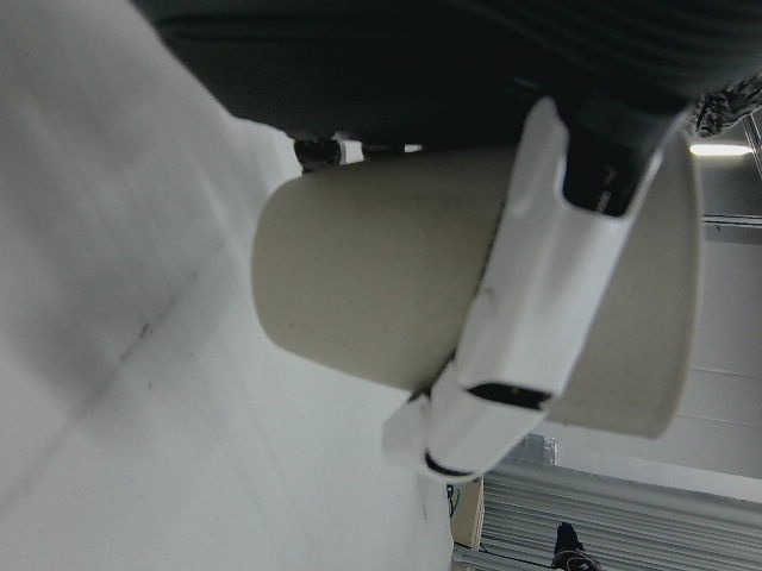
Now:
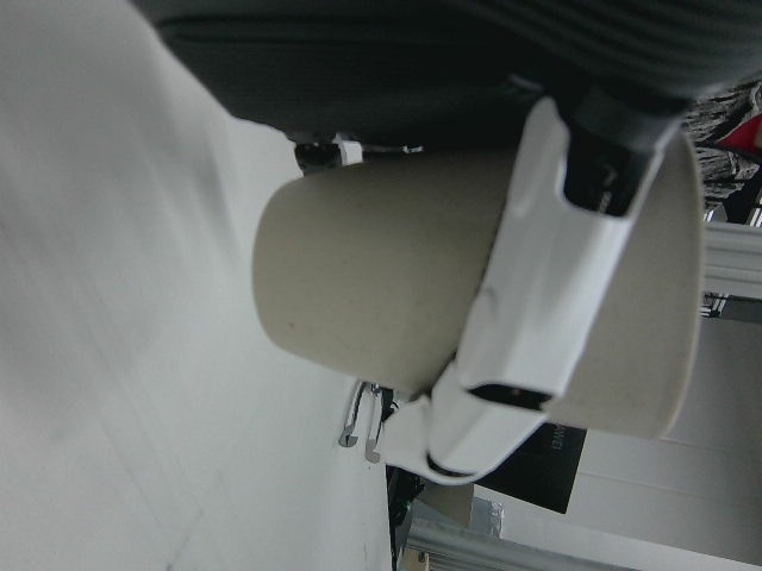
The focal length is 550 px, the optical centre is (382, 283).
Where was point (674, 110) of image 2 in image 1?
on the gripper
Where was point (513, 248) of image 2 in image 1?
moved
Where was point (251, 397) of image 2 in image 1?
[260, 166]
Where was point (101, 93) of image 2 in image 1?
out of view
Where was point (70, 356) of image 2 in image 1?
out of view
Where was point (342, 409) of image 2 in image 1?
hidden
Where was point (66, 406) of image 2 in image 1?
out of view
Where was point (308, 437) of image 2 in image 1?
hidden
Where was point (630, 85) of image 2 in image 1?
on the gripper
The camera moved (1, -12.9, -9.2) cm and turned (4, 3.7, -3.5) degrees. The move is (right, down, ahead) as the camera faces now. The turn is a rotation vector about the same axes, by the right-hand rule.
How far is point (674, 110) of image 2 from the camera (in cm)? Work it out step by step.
Same point in image 1: it moves with the camera, so can't triangulate
Depth: about 6.7 cm
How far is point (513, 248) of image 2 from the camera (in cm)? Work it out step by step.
Same point in image 1: it moved, so can't triangulate
Depth: about 8.2 cm
